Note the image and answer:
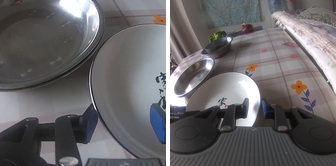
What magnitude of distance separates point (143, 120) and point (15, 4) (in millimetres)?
239

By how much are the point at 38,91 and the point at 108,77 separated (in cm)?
7.7

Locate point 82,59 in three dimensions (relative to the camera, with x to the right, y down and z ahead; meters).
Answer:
(-0.001, -0.021, 0.171)

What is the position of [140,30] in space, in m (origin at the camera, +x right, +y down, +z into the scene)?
(0.064, -0.059, 0.199)

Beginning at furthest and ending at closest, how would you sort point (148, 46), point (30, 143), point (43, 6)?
point (43, 6) → point (148, 46) → point (30, 143)

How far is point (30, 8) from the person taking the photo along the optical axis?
263mm

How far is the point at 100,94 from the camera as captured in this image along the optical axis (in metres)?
0.155

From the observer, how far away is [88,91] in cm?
19.8

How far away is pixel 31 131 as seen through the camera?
0.087 m

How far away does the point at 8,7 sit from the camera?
250 millimetres

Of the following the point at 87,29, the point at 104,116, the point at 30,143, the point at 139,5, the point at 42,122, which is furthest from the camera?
the point at 139,5

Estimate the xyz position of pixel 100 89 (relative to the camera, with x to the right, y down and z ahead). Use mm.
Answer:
(15, 5, 159)

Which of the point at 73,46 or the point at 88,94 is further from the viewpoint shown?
the point at 73,46

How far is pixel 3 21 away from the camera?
25.0 centimetres

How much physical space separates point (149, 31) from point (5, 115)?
184mm

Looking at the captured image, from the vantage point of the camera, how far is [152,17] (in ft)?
0.918

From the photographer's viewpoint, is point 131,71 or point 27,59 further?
point 27,59

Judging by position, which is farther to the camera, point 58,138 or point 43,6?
point 43,6

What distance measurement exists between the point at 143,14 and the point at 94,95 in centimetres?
20.0

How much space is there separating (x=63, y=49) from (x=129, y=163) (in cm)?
18.4

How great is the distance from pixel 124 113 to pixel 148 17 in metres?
0.193

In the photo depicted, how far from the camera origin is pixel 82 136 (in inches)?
4.12

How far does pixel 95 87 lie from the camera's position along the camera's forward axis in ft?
0.514
